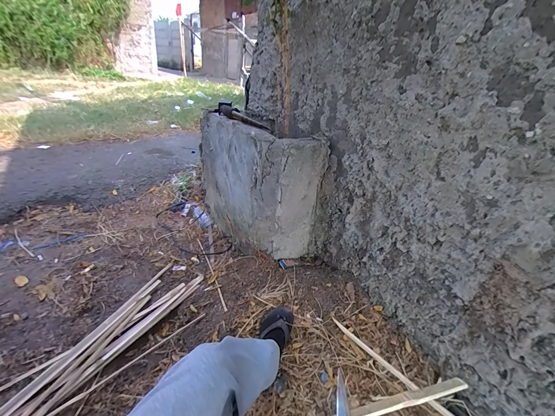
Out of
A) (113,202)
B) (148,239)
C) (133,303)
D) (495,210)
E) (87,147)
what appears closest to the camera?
(495,210)

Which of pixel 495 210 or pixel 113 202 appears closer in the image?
pixel 495 210

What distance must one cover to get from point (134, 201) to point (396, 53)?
1.493 metres

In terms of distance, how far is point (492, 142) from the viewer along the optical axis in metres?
0.625

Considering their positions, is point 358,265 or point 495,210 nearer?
point 495,210

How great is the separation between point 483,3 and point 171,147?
227.1cm

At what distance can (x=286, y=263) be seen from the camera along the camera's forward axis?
44.97 inches

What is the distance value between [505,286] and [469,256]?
99 mm

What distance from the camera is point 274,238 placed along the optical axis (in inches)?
43.50

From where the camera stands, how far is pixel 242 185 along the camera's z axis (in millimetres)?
1146

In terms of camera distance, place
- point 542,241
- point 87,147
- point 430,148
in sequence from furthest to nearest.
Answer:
point 87,147, point 430,148, point 542,241

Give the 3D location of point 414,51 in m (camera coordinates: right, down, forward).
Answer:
(0.380, -0.435, 0.727)

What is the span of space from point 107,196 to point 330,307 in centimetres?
141.8

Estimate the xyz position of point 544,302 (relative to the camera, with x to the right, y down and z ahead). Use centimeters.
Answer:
(61.1, 21.7, 60.2)

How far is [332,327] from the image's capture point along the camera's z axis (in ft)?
3.089

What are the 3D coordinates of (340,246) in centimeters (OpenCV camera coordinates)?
(26.5, 16.1, 109.9)

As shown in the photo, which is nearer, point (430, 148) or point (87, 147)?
point (430, 148)

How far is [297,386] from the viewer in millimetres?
794

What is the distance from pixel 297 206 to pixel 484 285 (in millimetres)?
645

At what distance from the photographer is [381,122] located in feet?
2.758

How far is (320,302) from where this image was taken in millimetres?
1010

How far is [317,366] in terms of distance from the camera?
83.1 cm

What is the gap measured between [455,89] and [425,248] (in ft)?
1.485
